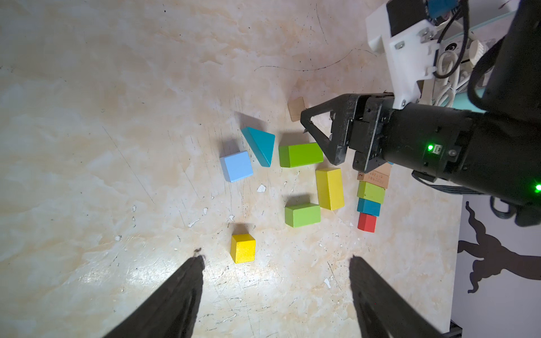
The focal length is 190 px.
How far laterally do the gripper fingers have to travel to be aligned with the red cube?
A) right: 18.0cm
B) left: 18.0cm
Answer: A)
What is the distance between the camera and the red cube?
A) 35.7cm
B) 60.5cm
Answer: A)
